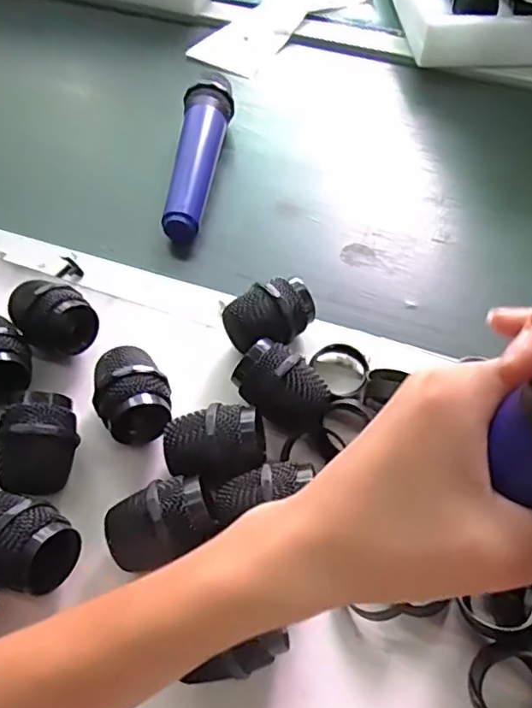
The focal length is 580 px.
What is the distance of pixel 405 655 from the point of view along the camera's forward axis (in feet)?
1.044

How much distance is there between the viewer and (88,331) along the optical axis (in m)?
0.419

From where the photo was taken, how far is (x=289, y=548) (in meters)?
0.193

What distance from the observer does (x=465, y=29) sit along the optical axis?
24.57 inches

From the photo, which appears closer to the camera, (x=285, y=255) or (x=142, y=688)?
(x=142, y=688)

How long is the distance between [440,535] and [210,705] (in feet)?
0.666

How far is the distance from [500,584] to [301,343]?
274 mm

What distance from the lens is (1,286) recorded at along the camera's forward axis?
47.0 cm

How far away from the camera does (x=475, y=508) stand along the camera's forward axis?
0.571 feet

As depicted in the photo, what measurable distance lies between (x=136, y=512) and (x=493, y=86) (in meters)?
0.627

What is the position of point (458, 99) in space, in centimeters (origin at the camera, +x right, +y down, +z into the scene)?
(22.2, -29.3, 67.0)

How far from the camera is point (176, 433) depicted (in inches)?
13.97

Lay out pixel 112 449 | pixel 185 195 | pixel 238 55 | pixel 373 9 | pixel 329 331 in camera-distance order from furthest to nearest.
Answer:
pixel 373 9 → pixel 238 55 → pixel 185 195 → pixel 329 331 → pixel 112 449

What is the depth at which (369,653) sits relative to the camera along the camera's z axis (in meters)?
0.317

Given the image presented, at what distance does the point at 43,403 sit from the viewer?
361mm

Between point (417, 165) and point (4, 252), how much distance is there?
434mm

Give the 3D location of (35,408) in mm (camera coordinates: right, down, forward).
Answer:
(-140, 33, 356)

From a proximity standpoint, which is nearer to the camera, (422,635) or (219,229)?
(422,635)

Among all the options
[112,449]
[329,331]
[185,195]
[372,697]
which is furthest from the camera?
[185,195]

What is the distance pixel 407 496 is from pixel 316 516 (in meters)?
0.033

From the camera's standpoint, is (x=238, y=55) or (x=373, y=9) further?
(x=373, y=9)

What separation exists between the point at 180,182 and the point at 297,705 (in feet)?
1.332

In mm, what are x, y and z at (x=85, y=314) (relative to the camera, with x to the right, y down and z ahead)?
(-127, -28, 411)
